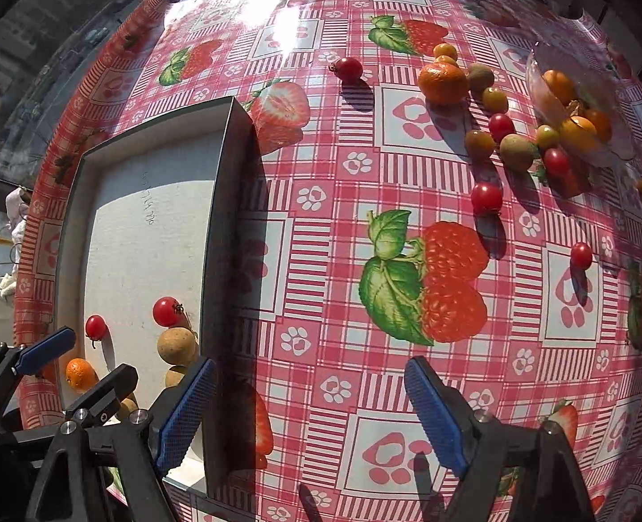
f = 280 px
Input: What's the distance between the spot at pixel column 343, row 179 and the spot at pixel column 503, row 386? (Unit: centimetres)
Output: Close to 17.9 cm.
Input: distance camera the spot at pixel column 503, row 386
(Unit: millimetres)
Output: 140 mm or so.
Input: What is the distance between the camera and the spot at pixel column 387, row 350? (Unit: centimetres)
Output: The depth is 15.9 cm.
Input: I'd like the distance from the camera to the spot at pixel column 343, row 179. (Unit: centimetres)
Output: The spot at pixel column 343, row 179 sits about 18.2 cm away.
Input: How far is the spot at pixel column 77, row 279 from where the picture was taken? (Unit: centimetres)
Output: Its depth is about 21.3 cm.
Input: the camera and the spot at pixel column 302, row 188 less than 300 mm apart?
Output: Yes
